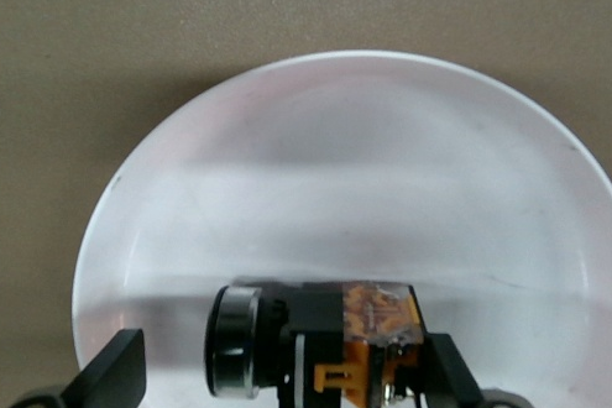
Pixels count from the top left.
I need to center on the plate at pixel x=349, y=165. Shift left or right?
Right.
According to the camera on the gripper, do we move up or down to point at the plate at pixel x=349, y=165?
Up.
